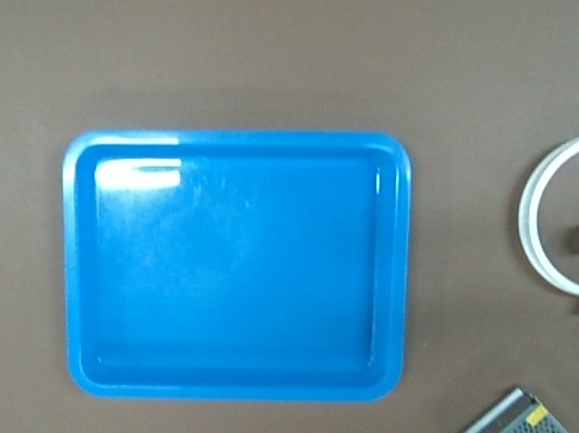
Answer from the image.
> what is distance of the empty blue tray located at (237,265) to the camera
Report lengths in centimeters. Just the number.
59.2
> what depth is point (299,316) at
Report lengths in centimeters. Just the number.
60.0
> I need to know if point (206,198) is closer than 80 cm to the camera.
yes
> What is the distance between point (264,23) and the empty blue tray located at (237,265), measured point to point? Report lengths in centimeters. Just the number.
24.1
